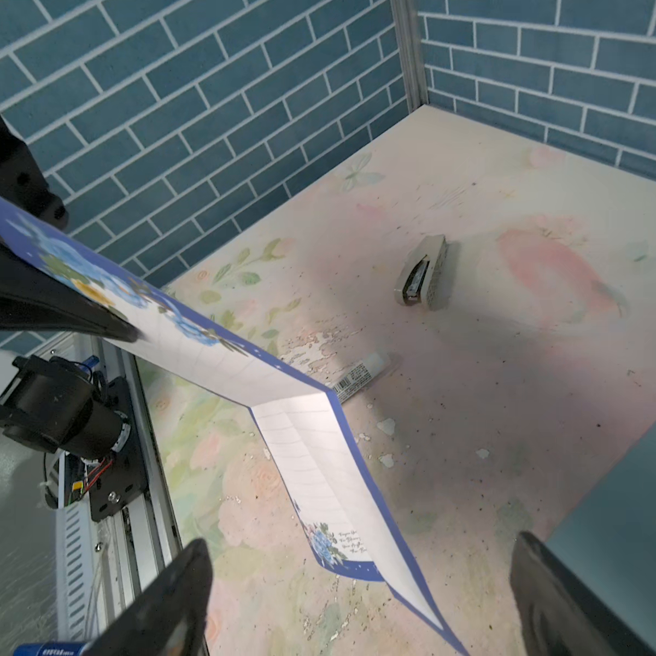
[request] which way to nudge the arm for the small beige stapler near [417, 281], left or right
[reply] right
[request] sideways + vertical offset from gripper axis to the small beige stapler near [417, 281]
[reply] 8.6 cm to the right, 6.0 cm down
